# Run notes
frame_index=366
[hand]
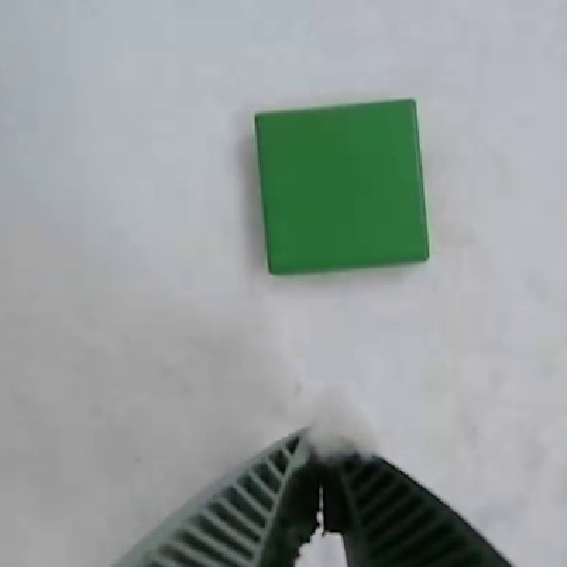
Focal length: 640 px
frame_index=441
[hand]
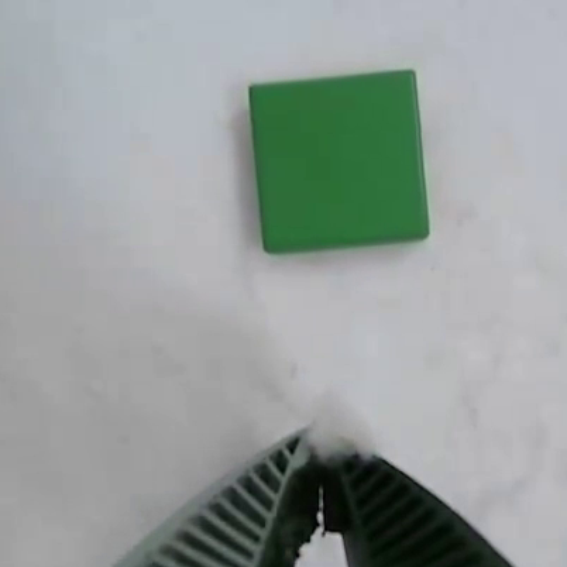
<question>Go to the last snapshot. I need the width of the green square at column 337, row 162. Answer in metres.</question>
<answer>0.035m</answer>
